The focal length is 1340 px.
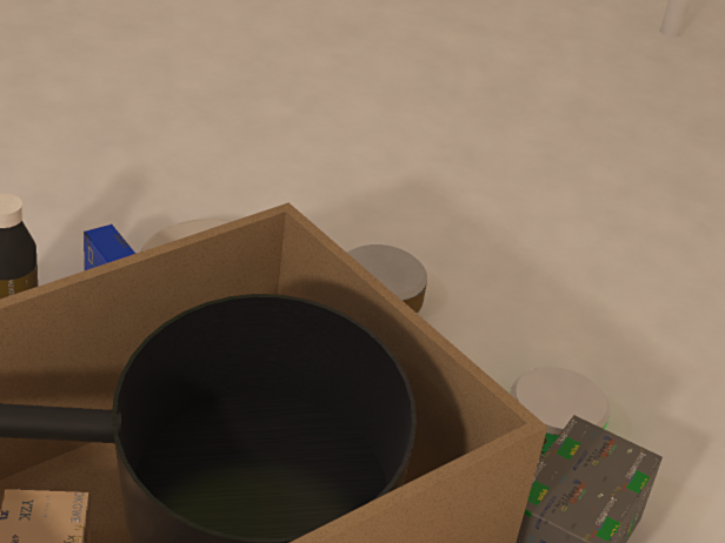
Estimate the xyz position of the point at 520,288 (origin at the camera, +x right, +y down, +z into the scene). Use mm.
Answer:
(154, 17, 1304)

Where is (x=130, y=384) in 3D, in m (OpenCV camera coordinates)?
(-0.157, 0.077, 0.906)

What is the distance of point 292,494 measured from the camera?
969mm

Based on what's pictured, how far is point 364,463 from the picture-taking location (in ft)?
3.255

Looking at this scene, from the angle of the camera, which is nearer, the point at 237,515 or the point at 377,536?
the point at 377,536

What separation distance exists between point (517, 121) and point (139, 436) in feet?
2.461

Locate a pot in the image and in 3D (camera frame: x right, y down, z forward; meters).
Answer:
(225, 430), at (-0.103, 0.119, 1.001)

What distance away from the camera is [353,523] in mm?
812

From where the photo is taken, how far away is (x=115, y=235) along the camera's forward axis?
1.183 metres

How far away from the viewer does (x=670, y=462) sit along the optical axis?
1.134m

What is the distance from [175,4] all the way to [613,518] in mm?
986

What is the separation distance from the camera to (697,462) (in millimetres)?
1137

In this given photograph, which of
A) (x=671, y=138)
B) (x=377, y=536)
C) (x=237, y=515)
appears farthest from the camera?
(x=671, y=138)

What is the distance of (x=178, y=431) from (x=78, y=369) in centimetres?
9.3

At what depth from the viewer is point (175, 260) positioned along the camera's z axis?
101.6 cm

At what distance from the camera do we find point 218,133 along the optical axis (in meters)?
1.467

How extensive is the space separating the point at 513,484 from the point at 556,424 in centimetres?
19.5

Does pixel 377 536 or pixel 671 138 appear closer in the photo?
pixel 377 536

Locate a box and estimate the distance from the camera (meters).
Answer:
[582,511], 0.977 meters
